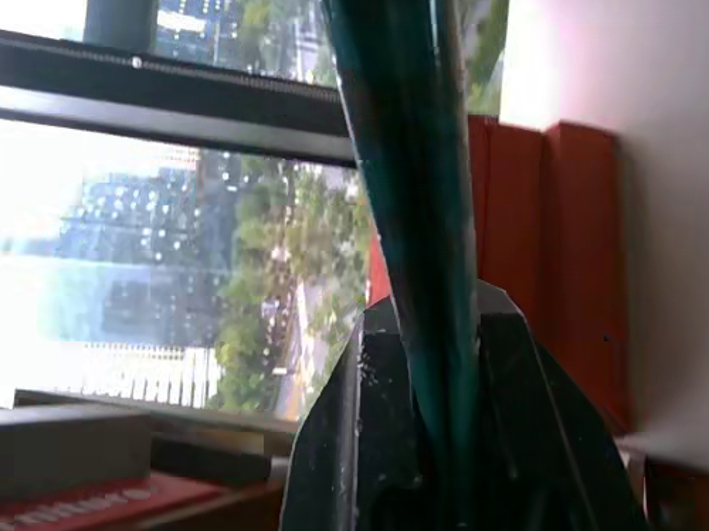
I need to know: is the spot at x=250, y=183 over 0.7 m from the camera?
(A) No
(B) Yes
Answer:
B
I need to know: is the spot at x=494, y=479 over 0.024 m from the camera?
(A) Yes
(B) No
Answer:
A
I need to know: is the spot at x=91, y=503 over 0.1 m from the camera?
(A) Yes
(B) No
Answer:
A
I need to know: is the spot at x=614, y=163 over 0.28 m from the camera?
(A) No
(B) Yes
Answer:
B
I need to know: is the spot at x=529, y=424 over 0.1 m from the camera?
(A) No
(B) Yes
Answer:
A
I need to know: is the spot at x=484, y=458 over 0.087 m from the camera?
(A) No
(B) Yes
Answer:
A
